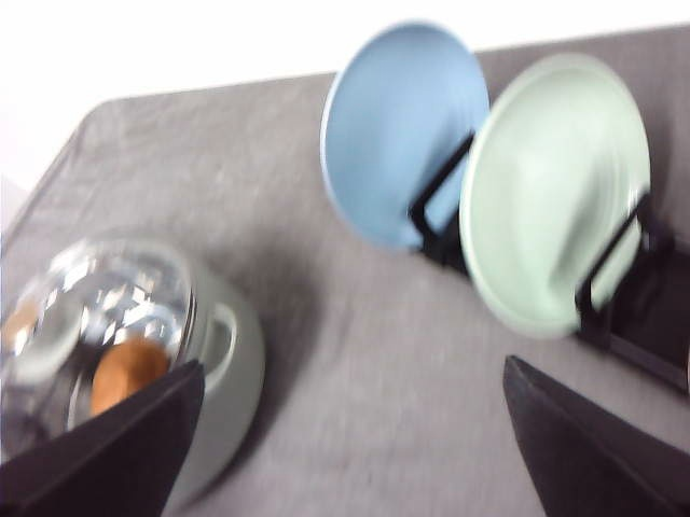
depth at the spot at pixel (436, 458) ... 405 mm
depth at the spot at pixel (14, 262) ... 794 mm
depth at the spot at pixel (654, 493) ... 71 mm
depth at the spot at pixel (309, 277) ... 557 mm
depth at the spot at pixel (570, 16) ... 580 mm
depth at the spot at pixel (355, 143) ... 442 mm
